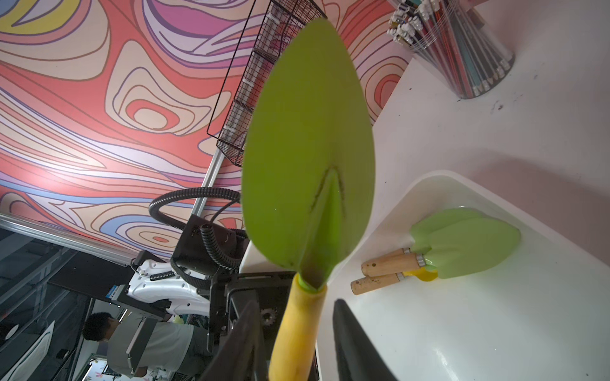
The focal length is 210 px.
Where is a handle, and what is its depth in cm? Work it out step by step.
Position in the image: (296, 329)
Opposite edges: (280, 326), (317, 335)
Span in pixels = sqrt((317 - 280)**2 + (335 - 326)**2) = 38 px
Real span ~ 1.7 cm
Distance = focal length * real span / span in pixels = 210 * 1.7 / 38 = 9.4 cm
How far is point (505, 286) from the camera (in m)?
0.24
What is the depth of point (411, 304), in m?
0.33
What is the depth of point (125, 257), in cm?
69.3
